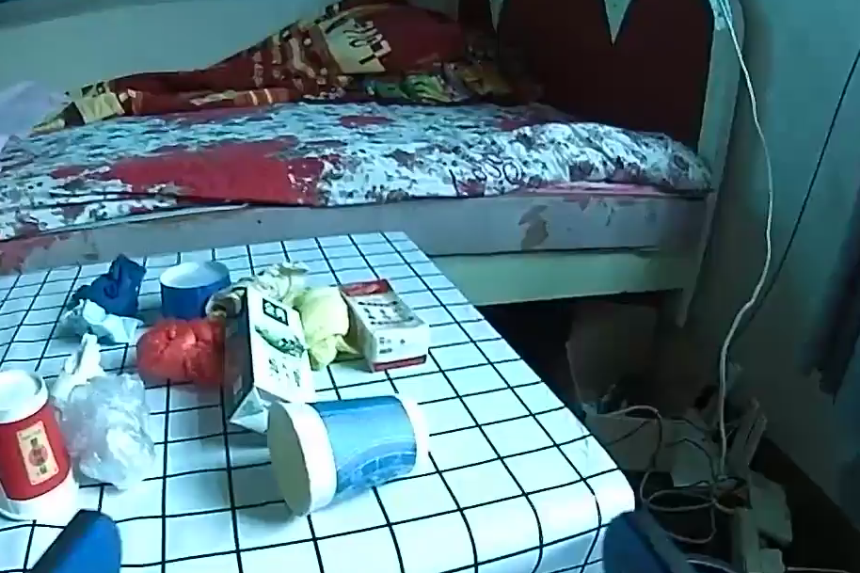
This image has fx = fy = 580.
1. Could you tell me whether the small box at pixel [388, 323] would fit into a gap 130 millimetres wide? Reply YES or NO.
YES
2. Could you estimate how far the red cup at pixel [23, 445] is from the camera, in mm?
It's about 310 millimetres away.
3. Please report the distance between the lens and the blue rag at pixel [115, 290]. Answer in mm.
I'd say 545 millimetres.
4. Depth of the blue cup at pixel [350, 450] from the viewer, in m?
The depth is 0.322 metres.
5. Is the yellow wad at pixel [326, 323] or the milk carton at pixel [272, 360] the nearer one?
It looks like the milk carton is nearer.
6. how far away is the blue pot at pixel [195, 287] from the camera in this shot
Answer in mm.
I'd say 535 millimetres.
